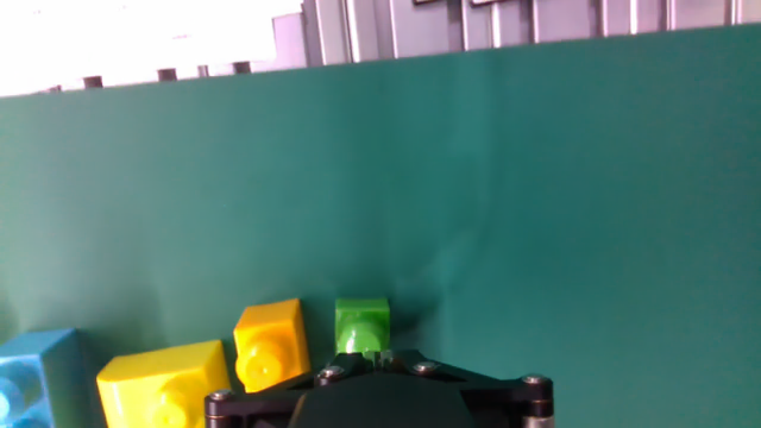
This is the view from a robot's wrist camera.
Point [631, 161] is 0 mm above the table.
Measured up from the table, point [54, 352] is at 23 mm.
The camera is 309 mm above the table.
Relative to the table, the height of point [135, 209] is 0 mm.
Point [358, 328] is 35 mm above the table.
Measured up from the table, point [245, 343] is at 43 mm.
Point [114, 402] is 36 mm above the table.
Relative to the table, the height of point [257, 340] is 48 mm.
